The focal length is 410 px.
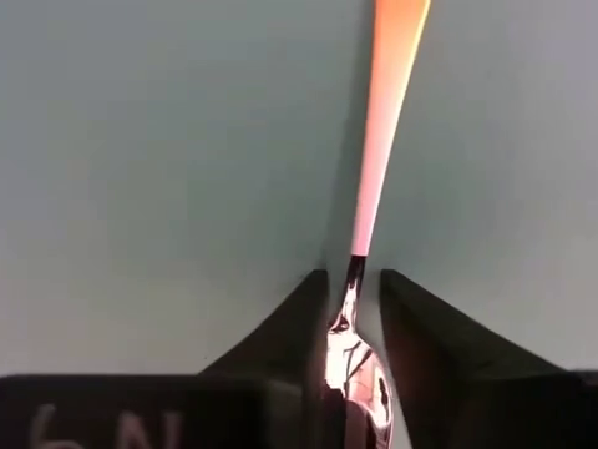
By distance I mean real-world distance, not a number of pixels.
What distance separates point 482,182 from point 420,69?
29 mm

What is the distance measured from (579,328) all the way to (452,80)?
0.071 m

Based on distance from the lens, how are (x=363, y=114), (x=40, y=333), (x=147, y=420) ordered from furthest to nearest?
(x=40, y=333)
(x=363, y=114)
(x=147, y=420)

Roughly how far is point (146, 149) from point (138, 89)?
1.3 cm

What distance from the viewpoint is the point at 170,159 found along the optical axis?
9.2 centimetres

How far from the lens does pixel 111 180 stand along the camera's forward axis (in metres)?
0.094

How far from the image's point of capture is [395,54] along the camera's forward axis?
0.081 meters

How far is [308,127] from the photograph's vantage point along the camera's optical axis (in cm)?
8.8

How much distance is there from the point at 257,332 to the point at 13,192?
0.069 metres

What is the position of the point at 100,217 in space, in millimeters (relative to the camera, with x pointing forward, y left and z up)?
(97, 46, 2)

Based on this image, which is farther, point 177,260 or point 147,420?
point 177,260

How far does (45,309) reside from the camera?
10.5 cm

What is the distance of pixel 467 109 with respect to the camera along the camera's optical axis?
0.275 ft

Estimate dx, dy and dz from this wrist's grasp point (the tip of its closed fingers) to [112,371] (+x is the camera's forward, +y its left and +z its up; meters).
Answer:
(0.001, 0.066, -0.021)

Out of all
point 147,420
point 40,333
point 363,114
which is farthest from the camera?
point 40,333

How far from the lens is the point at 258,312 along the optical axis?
10.2 centimetres

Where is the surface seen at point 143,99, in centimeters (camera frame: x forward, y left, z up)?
(8.8, 3.3, 2.7)

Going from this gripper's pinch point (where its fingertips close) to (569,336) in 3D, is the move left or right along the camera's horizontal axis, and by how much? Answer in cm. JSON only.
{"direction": "right", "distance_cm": 5.3}

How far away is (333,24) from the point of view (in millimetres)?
81

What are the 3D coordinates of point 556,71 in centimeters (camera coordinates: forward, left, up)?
(8.1, -5.4, 3.2)

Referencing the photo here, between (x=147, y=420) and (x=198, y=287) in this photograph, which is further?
(x=198, y=287)

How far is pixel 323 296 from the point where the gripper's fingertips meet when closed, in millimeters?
24

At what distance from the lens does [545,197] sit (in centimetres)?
9.0

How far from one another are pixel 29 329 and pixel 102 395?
0.291ft

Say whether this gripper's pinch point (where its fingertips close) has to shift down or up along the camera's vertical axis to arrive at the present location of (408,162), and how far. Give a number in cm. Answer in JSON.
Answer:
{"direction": "up", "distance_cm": 3.1}

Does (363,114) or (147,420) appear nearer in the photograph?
(147,420)

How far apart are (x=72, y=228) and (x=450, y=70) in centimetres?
9.2
